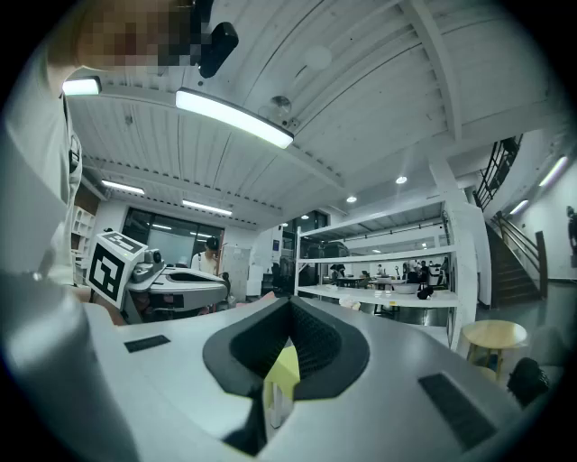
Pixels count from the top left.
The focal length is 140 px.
Of the point at <170, 211> and the point at <175, 155>, the one in front from the camera's view is the point at <175, 155>.
The point at <242, 222> and the point at <221, 218> are 78 centimeters apart.
The 3D distance between the point at <175, 155> and the point at <169, 217> comes to 343 centimeters.
The point at <261, 215> and the point at <240, 233> are 131 centimeters apart.
In this image, the depth of the point at <240, 233> is roughly 505 centimeters.
